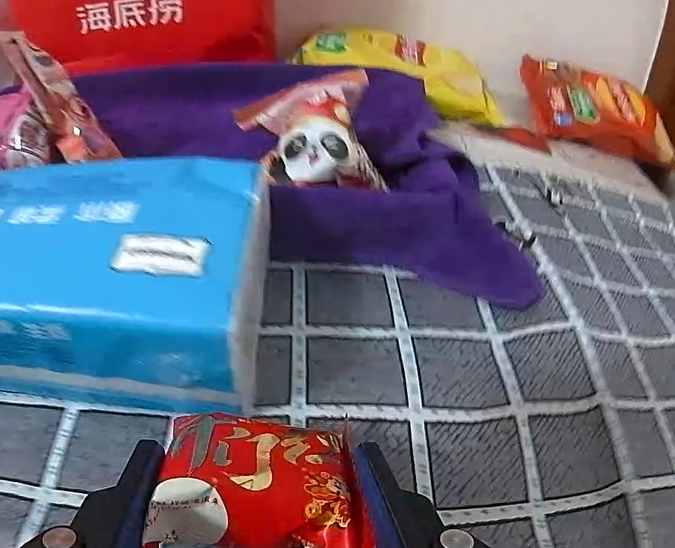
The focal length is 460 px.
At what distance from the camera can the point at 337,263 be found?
0.707ft

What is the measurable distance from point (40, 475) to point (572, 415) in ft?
0.67

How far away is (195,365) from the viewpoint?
0.12m

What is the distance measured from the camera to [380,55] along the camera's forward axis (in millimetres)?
372

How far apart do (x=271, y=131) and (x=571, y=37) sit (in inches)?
16.29

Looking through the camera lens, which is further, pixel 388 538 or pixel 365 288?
pixel 365 288

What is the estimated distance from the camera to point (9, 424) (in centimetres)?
13.4

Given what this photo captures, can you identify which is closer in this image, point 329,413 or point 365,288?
point 329,413

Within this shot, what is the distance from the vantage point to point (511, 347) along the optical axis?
0.19 metres

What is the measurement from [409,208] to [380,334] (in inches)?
2.18

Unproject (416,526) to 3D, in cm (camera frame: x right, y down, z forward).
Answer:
(1.7, 4.8, 7.8)

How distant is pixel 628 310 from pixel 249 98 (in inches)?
11.89

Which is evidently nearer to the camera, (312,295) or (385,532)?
(385,532)

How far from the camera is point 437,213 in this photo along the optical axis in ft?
0.65

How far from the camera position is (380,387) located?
0.547 ft

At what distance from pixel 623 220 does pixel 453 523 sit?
26.0 centimetres

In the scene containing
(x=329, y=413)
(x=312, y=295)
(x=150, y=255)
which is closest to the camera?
(x=150, y=255)

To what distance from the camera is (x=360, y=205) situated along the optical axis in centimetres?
19.4

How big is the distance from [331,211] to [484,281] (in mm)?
77

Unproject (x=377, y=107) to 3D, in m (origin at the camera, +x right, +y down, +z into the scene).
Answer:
(0.031, -0.119, 0.312)

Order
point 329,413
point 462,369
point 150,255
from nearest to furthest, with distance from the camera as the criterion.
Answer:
point 150,255 < point 329,413 < point 462,369

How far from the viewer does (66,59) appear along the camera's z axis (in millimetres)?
329

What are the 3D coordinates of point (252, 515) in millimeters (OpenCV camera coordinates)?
(-17, 50, 85)
